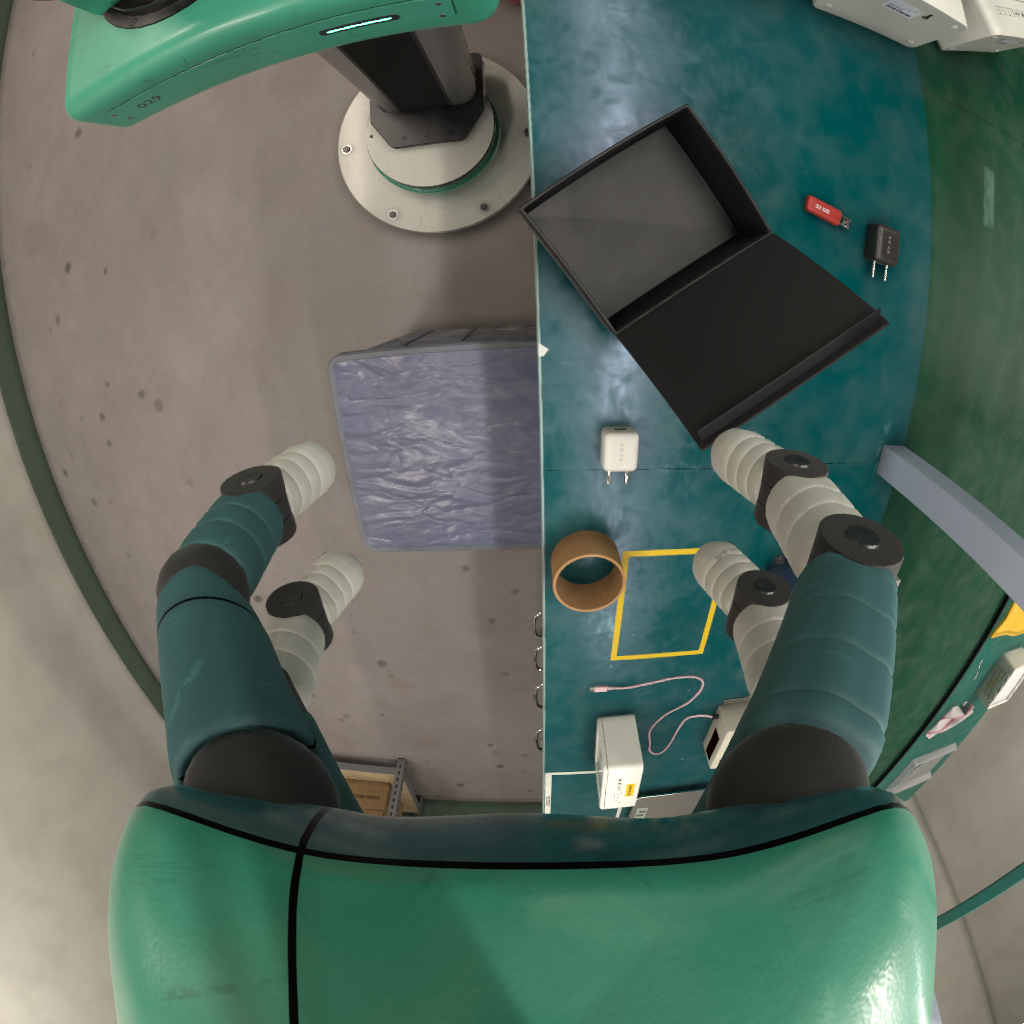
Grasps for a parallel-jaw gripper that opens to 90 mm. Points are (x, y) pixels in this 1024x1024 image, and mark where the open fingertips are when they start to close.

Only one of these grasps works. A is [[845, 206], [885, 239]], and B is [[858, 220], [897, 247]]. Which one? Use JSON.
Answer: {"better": "B", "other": "finger_hits_object"}

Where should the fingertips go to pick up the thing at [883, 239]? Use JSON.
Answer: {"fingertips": [[866, 215], [884, 286]]}

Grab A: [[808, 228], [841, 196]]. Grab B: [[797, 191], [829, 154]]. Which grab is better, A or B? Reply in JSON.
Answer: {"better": "A", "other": "misses"}

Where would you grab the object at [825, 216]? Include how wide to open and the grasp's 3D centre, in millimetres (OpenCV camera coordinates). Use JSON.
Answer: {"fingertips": [[823, 231], [830, 195]], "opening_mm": 43, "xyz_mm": [324, -307, 355]}

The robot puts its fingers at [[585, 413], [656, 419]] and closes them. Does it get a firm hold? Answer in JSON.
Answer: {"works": false, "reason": "slips"}

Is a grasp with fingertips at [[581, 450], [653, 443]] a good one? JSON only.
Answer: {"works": true}

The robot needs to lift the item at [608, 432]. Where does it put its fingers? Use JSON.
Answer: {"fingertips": [[591, 448], [644, 446]]}

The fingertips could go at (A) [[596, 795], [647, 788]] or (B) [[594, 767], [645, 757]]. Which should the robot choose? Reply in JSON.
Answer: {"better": "B", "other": "off_balance"}

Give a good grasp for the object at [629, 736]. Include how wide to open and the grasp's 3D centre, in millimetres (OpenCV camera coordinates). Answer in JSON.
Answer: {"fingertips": [[593, 774], [646, 758]], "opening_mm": 89, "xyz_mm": [169, 402, 676]}

